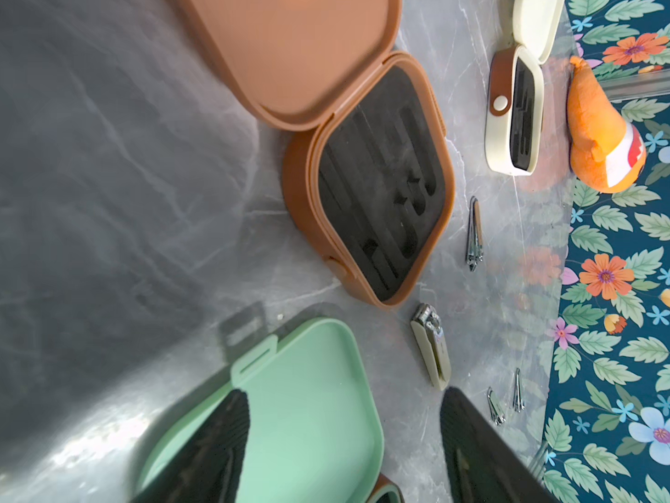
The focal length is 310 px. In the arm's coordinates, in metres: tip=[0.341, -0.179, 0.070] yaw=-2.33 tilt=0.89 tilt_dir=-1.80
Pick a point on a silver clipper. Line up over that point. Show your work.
Silver clipper: at (474, 233)
Where the gripper would land: (257, 347)
Error right in the image: about 0.213 m
Error up in the image: about 0.034 m
Image right, in the arm's axes = (cos(yaw), sin(yaw)) = (cos(-2.33), sin(-2.33)) = (-0.688, -0.725)
Image up, in the arm's axes = (-sin(yaw), cos(yaw)) = (0.725, -0.688)
Move = error right * image right + error up * image up = 0.213 * (-0.688, -0.725) + 0.034 * (0.725, -0.688) = (-0.122, -0.178) m
New position = tip + move = (0.341, -0.179) + (-0.122, -0.178) = (0.219, -0.357) m
Length of the move = sqrt((-0.122)^2 + (-0.178)^2) = 0.216 m
Lined up to begin with (within 0.02 m)? 0.216 >= 0.02, so no
